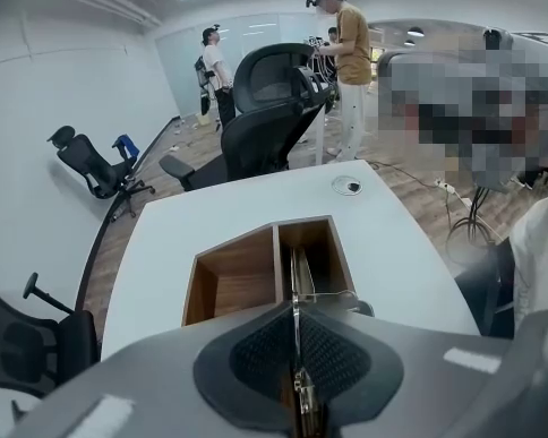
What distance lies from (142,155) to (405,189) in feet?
28.66

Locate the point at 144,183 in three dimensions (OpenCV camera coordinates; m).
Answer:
(-3.792, -1.018, 4.477)

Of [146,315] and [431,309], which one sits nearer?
[431,309]

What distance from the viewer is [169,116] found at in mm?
8760

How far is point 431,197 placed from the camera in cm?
205.4

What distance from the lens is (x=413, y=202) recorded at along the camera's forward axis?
2072 mm

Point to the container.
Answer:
[231,259]

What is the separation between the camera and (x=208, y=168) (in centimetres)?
175.4

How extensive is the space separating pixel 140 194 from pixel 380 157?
20.296ft

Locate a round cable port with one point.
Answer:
(348, 186)

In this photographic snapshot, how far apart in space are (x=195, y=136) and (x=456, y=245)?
8283mm

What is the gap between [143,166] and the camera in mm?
5688

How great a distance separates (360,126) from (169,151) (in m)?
6.61

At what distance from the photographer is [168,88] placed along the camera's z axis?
27.748ft

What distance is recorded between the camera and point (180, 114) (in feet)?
31.46

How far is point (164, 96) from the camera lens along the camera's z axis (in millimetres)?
8128

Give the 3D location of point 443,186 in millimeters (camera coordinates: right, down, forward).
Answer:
(2868, -593, 2103)
